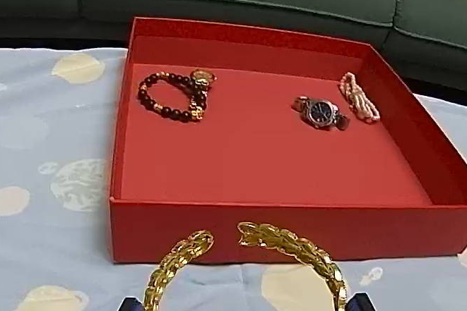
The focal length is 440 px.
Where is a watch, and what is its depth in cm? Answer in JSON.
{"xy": [322, 114], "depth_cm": 37.0}
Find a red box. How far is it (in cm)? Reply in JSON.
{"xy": [388, 187], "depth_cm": 33.3}
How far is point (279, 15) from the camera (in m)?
0.867
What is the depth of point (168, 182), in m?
0.290
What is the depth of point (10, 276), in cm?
21.4
